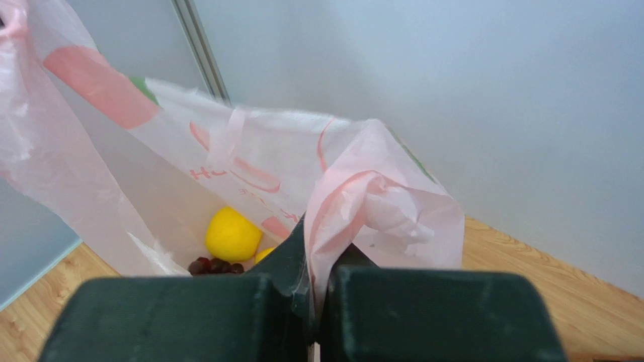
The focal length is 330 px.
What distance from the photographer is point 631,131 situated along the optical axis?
0.352 meters

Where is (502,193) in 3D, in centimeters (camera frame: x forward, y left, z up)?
(52.1, -29.8, -2.2)

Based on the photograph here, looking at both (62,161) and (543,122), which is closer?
(62,161)

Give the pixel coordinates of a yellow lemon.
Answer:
[232, 234]

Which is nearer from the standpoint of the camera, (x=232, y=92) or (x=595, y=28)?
(x=595, y=28)

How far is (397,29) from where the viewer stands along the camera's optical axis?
0.434 metres

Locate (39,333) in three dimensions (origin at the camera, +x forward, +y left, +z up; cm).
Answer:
(54.5, 47.1, -26.0)

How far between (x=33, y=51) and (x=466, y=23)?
405 millimetres

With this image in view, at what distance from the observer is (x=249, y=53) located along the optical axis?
2.163ft

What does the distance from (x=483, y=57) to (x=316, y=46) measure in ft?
0.863

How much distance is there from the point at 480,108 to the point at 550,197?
0.572 ft

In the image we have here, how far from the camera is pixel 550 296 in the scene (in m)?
0.517

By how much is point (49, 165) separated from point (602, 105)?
515 mm

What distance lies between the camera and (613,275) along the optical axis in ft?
1.657

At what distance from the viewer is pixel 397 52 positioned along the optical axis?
1.498ft

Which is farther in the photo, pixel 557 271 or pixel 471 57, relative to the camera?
pixel 557 271

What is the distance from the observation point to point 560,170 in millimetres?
434

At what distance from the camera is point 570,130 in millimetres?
389
